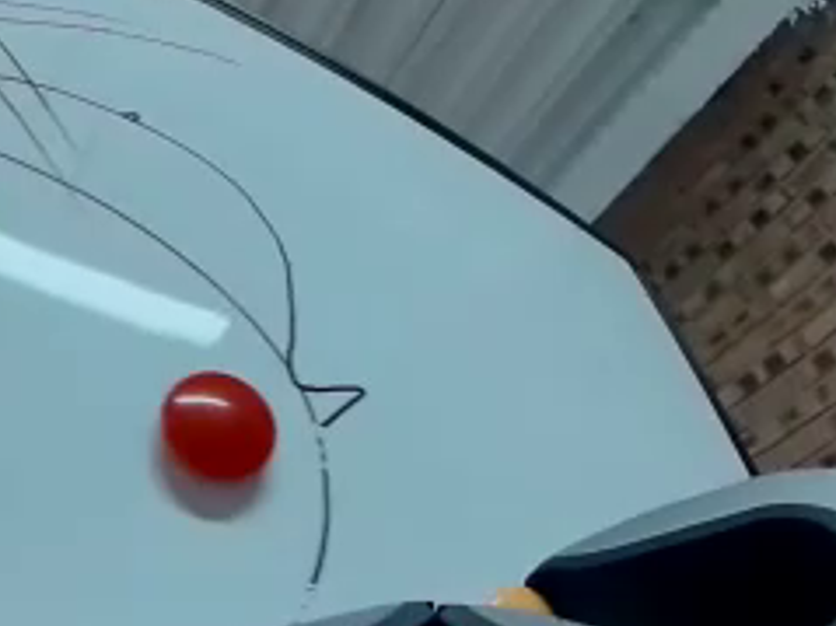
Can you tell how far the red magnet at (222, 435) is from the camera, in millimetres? Somewhere near 117 mm.
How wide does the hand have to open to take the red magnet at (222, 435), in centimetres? About 2.6 cm.
